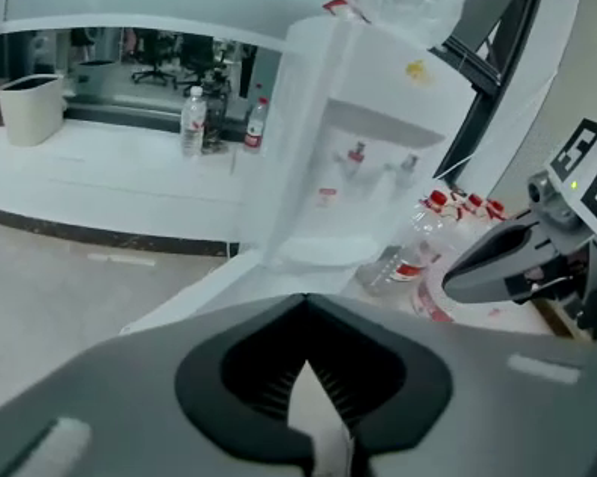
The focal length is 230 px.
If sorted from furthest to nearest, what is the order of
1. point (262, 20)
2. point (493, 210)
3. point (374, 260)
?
point (493, 210)
point (262, 20)
point (374, 260)

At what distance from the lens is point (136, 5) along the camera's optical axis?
17.87 inches

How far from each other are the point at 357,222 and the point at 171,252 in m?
0.724

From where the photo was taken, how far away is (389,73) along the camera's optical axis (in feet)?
0.721

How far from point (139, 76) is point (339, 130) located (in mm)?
983

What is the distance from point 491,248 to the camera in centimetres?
18.8

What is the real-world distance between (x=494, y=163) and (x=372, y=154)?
129.2 cm

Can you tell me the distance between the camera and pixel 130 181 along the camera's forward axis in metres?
0.605

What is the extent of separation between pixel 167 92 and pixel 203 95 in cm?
35.4

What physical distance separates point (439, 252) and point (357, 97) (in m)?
0.765

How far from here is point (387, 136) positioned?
313 millimetres

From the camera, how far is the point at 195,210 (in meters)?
0.726

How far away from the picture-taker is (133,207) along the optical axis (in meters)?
0.667

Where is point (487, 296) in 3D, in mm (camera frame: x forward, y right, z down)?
(148, 144, 52)

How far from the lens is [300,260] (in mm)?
436

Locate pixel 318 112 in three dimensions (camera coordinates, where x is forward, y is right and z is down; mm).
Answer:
(254, 24, -157)

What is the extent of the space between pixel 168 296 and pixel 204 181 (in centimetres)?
40.5

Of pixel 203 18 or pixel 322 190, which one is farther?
pixel 203 18

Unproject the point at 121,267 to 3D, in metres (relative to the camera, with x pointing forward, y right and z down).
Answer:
(0.727, -0.633, 0.133)

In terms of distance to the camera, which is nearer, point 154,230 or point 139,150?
point 139,150

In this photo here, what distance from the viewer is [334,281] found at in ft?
2.137

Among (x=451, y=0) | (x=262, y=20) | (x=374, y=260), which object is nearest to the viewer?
(x=451, y=0)

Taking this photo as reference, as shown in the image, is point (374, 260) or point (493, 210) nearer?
point (374, 260)
